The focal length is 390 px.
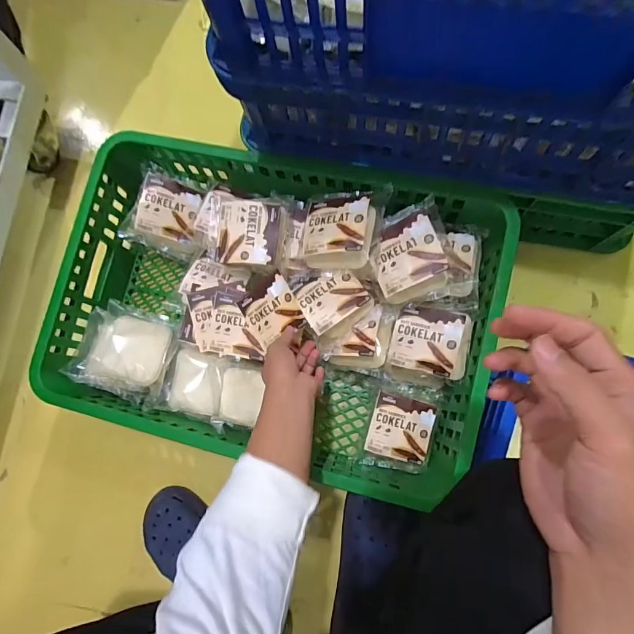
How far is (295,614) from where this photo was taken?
0.563 metres

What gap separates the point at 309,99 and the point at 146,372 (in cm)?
42.0

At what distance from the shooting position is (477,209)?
584mm

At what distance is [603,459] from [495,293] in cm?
36.1

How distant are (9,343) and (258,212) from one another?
1.838 feet

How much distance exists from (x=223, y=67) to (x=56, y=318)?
1.337 ft

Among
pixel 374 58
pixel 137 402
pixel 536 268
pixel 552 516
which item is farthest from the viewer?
pixel 536 268

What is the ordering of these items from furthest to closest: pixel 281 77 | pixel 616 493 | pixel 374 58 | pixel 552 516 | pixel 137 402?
pixel 137 402 > pixel 281 77 > pixel 374 58 > pixel 552 516 > pixel 616 493

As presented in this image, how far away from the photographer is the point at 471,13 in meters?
0.349

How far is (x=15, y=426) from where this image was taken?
678 millimetres

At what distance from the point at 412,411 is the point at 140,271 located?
532 mm

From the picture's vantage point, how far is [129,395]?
0.595 metres

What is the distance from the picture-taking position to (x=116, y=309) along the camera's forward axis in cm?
60.3

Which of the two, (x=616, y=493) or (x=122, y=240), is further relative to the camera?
(x=122, y=240)

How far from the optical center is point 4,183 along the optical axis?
0.622m

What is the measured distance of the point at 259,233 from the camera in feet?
1.864

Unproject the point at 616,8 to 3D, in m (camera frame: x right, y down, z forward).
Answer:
(0.223, -0.227, 0.321)

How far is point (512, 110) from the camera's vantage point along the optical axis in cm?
43.2

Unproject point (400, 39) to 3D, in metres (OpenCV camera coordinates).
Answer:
(0.075, -0.249, 0.384)

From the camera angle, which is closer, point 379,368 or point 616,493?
point 616,493

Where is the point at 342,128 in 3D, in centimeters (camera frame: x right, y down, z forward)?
(3.1, -23.4, 52.3)

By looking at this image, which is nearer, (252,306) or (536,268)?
(252,306)

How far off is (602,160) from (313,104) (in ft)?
1.106
